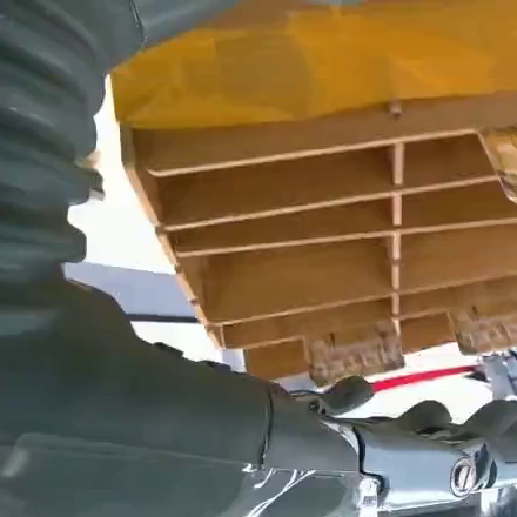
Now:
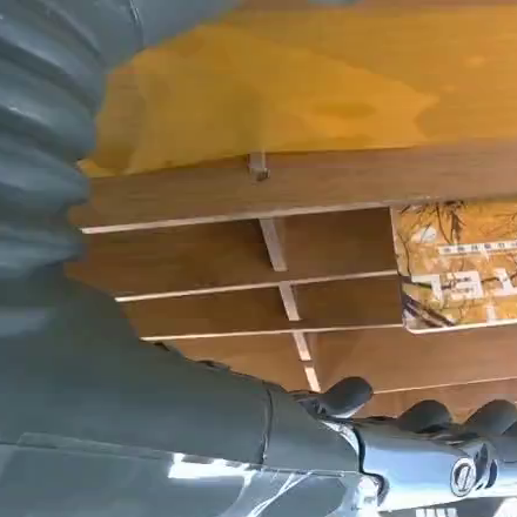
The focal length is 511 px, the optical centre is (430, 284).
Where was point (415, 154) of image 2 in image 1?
[490, 97]
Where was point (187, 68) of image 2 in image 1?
[337, 45]
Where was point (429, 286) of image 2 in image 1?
[516, 175]
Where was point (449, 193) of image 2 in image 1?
[514, 121]
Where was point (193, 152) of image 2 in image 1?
[349, 101]
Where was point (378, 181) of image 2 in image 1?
[470, 115]
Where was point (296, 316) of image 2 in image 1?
[399, 221]
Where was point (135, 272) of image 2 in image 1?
[297, 190]
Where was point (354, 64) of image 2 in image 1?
[443, 38]
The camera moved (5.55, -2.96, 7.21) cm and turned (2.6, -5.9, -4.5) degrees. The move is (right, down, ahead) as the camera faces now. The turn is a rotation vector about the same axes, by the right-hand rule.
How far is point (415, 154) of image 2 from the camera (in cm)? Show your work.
Same point in image 1: (490, 97)
Lens distortion: small
Corrected for the turn = (490, 97) rotated by (-2.6, 5.9, 4.5) degrees = (557, 127)
Shift in x = 557 - 415 = 142 px
Pixels from centre = 557 - 430 = 127 px
Depth = (focal length × move right - pixels from centre × move ahead) / shift = (511 × 5.55 - 127 × 7.21) / 142 = (2836.05 - 915.67) / 142 = 1920.38 / 142 = 13.5 cm
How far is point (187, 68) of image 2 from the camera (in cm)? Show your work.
Same point in image 1: (337, 45)
Lens distortion: small
Corrected for the turn = (337, 45) rotated by (-2.6, 5.9, 4.5) degrees = (409, 71)
Shift in x = 409 - 187 = 222 px
Pixels from centre = 409 - 430 = -21 px
Depth = (focal length × move right - pixels from centre × move ahead) / shift = (511 × 5.55 - (-21) × 7.21) / 222 = (2836.05 - (-151.41)) / 222 = 2987.46 / 222 = 13.5 cm
